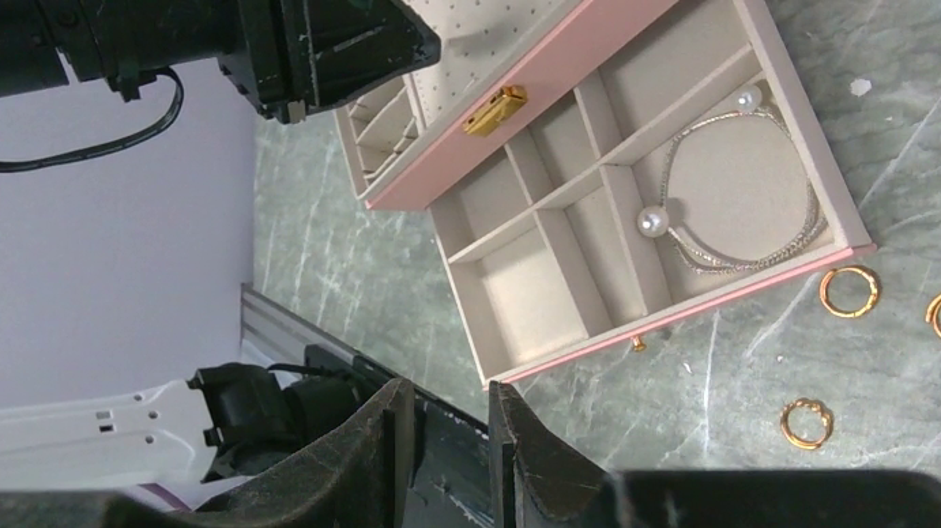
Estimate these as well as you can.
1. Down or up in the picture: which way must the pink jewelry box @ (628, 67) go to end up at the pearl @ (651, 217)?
down
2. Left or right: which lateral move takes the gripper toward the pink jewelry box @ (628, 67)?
right
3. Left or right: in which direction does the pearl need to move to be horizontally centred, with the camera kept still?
left
